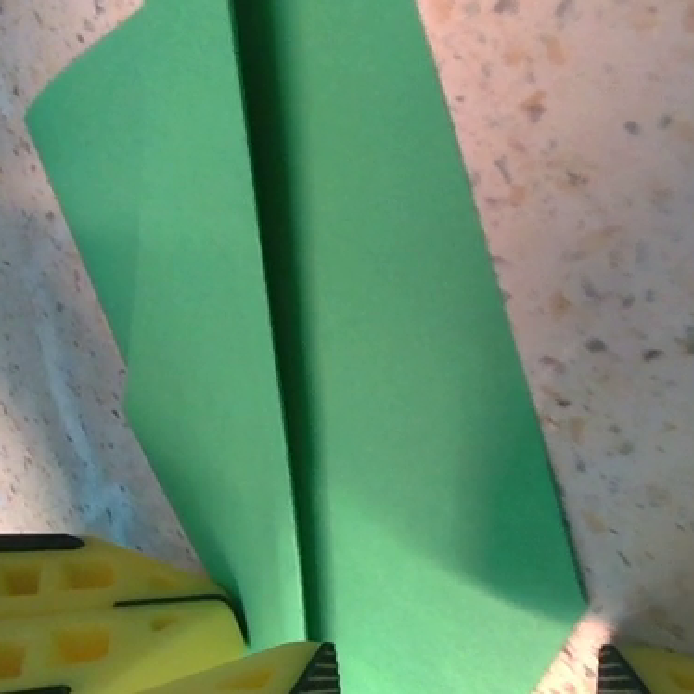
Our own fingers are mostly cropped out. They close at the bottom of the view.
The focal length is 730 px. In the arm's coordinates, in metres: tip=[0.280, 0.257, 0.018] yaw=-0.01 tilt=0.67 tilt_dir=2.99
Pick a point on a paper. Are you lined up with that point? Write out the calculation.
Paper: at (364, 383)
Going straight down, the gripper lands at: (515, 634)
Error right in the image ≈ -0.025 m
Error up in the image ≈ 0.032 m
Image right, in the arm's axes = (cos(yaw), sin(yaw)) = (cos(-0.01), sin(-0.01)) = (1.000, -0.010)
Image up, in the arm's axes = (-sin(yaw), cos(yaw)) = (0.010, 1.000)
Move = error right × image right + error up × image up = -0.025 × (1.000, -0.010) + 0.032 × (0.010, 1.000) = (-0.025, 0.032) m
Target = tip + move = (0.280, 0.257) + (-0.025, 0.032) = (0.255, 0.289) m
Distance to move = √((-0.025)² + 0.032²) = 0.041 m
Lined up (within 0.02 m)? 0.041 ≥ 0.02, so no
